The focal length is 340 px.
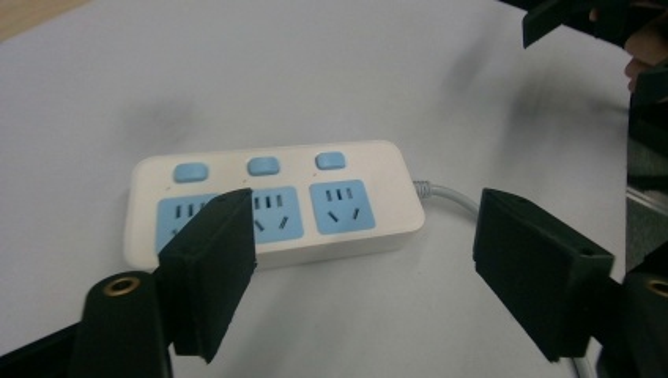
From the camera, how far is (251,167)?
0.208 meters

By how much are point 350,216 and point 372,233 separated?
16 millimetres

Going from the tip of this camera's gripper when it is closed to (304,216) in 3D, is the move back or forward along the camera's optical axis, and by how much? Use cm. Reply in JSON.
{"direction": "forward", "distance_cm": 8.3}

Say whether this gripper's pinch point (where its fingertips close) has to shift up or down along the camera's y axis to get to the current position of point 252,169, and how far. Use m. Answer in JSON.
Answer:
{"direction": "up", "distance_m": 0.020}

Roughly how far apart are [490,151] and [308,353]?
0.214 metres

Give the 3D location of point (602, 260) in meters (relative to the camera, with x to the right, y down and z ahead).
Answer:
(0.052, 0.014, 0.065)

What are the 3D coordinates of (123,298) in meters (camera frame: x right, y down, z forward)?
(-0.039, 0.020, 0.063)

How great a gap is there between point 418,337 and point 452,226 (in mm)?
82

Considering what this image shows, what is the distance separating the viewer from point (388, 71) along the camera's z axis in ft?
1.062

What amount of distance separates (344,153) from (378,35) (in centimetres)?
19.0

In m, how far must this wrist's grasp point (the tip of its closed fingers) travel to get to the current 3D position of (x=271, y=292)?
0.112

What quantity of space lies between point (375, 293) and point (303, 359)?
0.184 ft

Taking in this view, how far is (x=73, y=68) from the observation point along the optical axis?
27.0 centimetres

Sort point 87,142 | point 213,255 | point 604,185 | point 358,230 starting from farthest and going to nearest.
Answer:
point 604,185 > point 87,142 > point 358,230 > point 213,255

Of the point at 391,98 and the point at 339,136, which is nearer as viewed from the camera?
the point at 339,136

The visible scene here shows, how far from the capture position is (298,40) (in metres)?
0.329

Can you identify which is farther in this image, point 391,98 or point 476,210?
point 391,98

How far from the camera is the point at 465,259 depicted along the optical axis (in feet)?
0.750

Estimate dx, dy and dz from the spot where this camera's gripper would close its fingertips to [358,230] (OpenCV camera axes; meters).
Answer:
(0.004, 0.016, 0.082)

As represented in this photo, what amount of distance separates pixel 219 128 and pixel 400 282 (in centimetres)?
17.2

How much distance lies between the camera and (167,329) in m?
0.070

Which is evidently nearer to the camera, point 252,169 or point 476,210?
point 252,169

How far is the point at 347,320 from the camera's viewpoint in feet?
0.649

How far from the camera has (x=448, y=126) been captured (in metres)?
0.295

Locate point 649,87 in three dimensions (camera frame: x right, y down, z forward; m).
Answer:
(0.173, -0.056, 0.186)

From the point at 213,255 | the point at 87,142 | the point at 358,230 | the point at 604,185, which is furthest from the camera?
the point at 604,185

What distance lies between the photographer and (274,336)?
0.617ft
